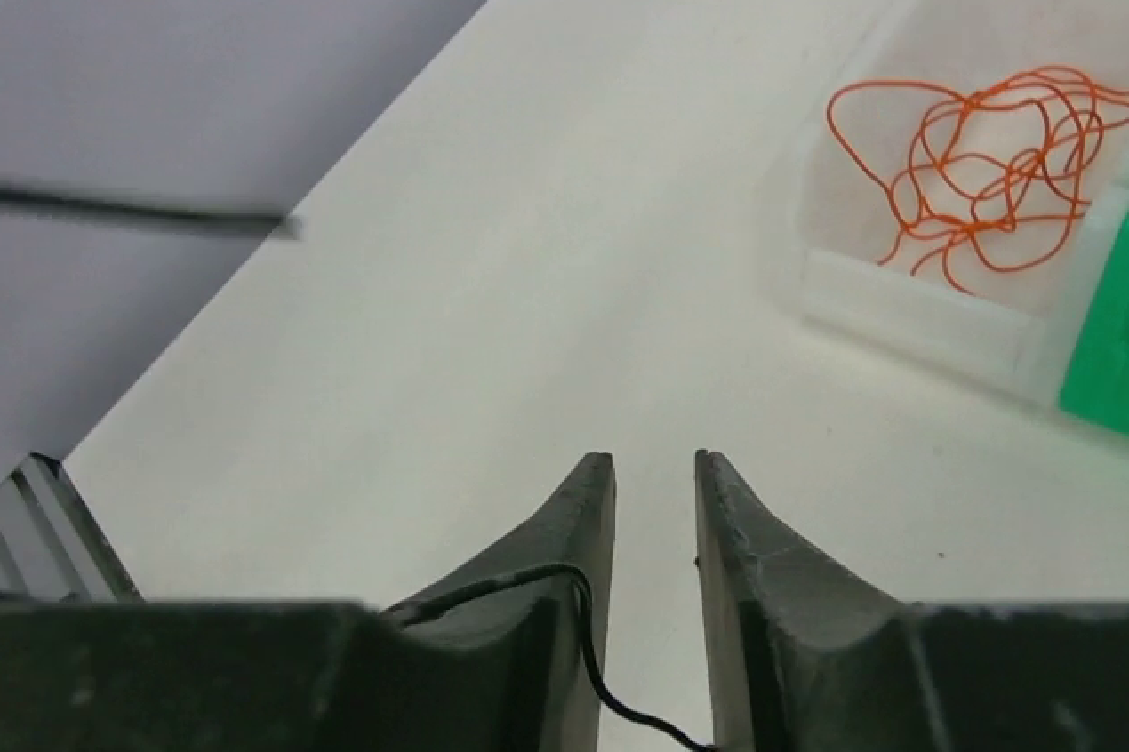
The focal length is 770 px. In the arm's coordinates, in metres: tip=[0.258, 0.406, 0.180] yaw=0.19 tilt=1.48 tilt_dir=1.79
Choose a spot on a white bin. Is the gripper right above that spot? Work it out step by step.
White bin: at (1005, 11)
Spot straight below the gripper: (819, 657)
Offset right in the image ~ 0.125 m
Offset up in the image ~ 0.258 m
Image right, in the arm's axes = (cos(yaw), sin(yaw)) = (cos(0.19), sin(0.19)) = (0.982, 0.189)
Image up, in the arm's axes = (-sin(yaw), cos(yaw)) = (-0.189, 0.982)
Move = offset right * image right + offset up * image up = 0.125 * (0.982, 0.189) + 0.258 * (-0.189, 0.982) = (0.074, 0.277) m
Target = tip + move = (0.258, 0.406) + (0.074, 0.277) = (0.332, 0.683) m
Length of the move = sqrt(0.074**2 + 0.277**2) = 0.287 m
Lined up (within 0.02 m)? 0.287 >= 0.02, so no
